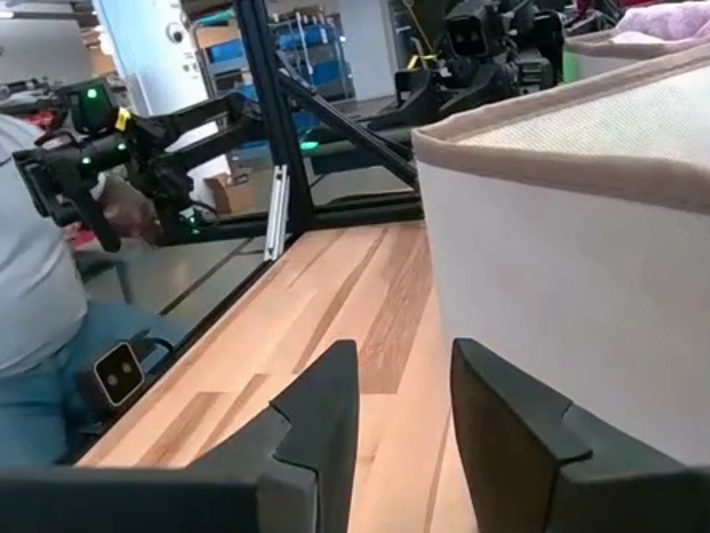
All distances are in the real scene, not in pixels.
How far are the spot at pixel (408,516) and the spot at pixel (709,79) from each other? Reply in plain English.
Roughly 287 millimetres.

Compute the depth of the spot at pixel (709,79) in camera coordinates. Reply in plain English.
About 275 millimetres.

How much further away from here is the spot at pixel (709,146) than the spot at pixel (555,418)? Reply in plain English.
My estimate is 207 millimetres.

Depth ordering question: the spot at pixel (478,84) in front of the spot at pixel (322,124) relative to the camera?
Yes

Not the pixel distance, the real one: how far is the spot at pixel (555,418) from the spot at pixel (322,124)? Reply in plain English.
Roughly 779 millimetres.

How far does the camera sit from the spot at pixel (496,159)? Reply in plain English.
About 172 millimetres.

